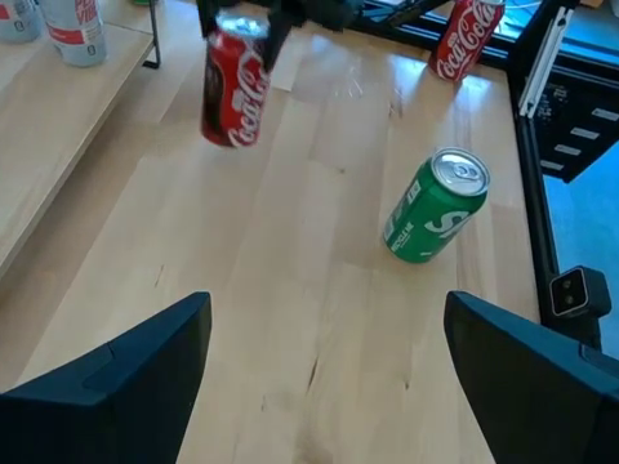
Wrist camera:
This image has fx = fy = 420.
Query: What's the 3D distance the red can near [234, 84] to the point at [476, 102], in centimetres?
Result: 41.9
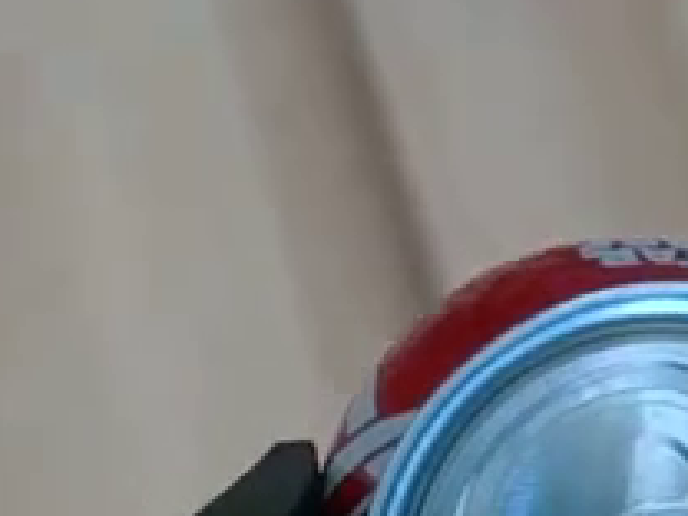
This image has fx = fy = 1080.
Query: What's the 3D distance the point at [567, 335] to the point at [398, 153], in centimetres?
Result: 26.2
